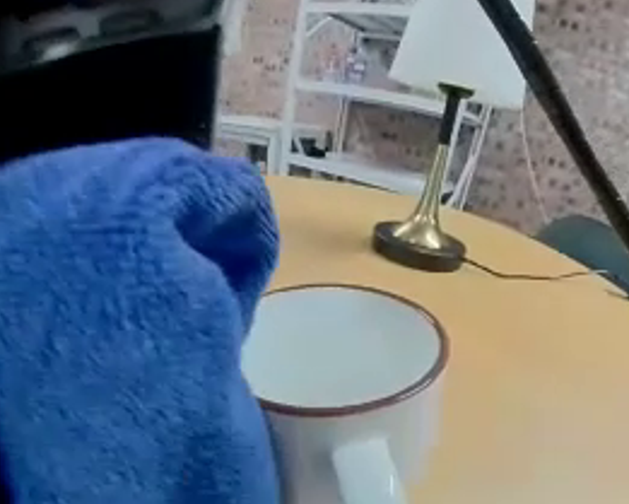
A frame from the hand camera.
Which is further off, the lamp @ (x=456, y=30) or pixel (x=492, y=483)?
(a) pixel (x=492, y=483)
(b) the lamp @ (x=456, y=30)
b
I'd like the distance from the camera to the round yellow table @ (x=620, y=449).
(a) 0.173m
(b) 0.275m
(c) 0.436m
a
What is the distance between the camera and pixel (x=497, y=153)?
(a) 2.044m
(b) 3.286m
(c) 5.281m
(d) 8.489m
a
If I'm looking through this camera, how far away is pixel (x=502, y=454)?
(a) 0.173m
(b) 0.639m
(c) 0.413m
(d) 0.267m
a
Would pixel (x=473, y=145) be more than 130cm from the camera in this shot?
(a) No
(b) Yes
b
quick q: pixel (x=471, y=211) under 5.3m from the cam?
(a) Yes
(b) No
a
